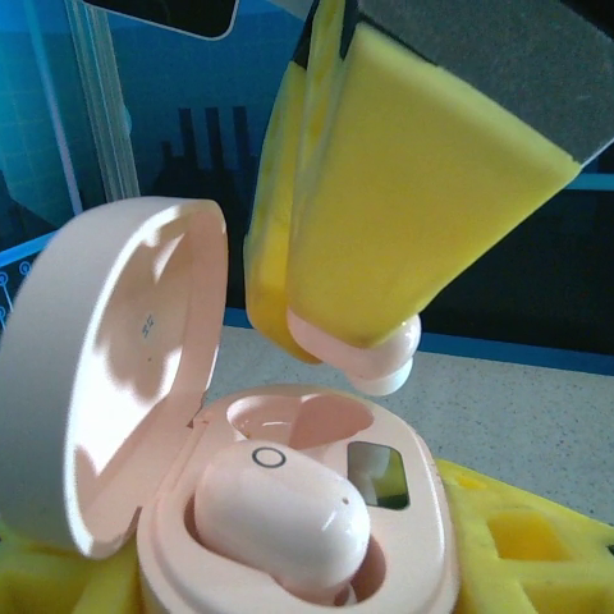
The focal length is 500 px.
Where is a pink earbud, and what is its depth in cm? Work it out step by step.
Location: (274, 511)
Opposite edges: (202, 472), (362, 559)
Size in pixels = √((362 − 202)² + (559 − 472)²) = 182 px
True size ≈ 2.2 cm
Depth = focal length × true size / size in pixels = 500 × 2.2 / 182 = 6.0 cm
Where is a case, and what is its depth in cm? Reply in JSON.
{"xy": [64, 480], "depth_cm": 5.1}
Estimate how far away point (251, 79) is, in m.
0.64
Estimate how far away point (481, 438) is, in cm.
48.4
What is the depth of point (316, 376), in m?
0.60
